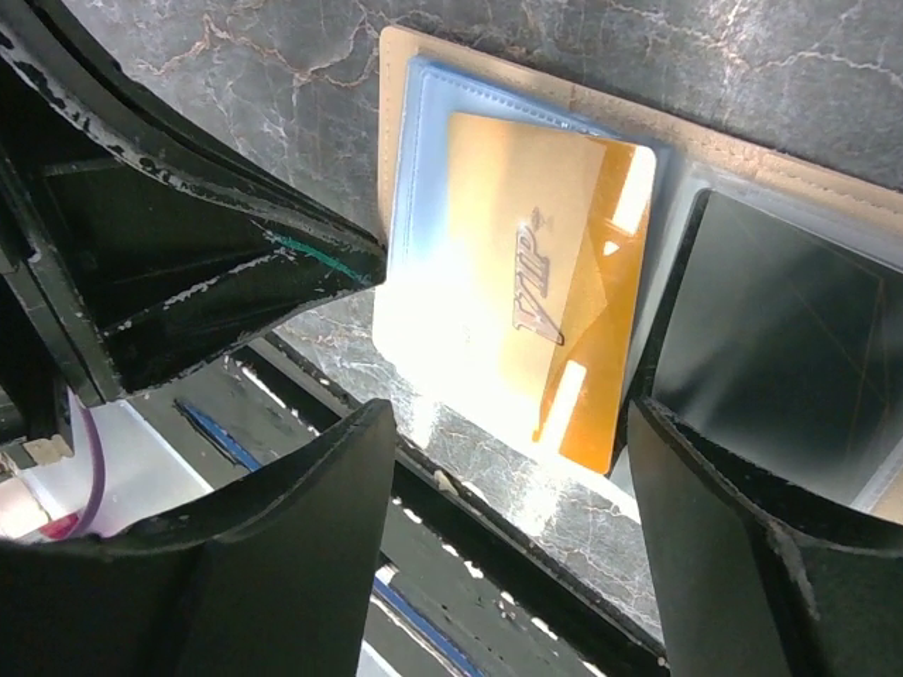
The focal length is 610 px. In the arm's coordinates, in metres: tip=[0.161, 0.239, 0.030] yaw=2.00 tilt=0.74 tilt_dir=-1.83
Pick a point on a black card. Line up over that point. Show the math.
Black card: at (811, 339)
Where the gripper would land: (547, 385)
Gap right in the image ≈ 0.060 m
Gap up in the image ≈ 0.028 m
Image right, in the arm's axes = (cos(yaw), sin(yaw)) = (cos(2.00), sin(2.00)) = (-0.416, 0.909)
Image up, in the arm's axes = (-sin(yaw), cos(yaw)) = (-0.909, -0.416)
Move = gap right * image right + gap up * image up = 0.060 * (-0.416, 0.909) + 0.028 * (-0.909, -0.416) = (-0.050, 0.043) m
Goal = tip + move = (0.161, 0.239) + (-0.050, 0.043) = (0.111, 0.282) m
Distance to move = sqrt((-0.050)^2 + 0.043^2) = 0.066 m
Already lined up (within 0.02 m)? 0.066 >= 0.02, so no
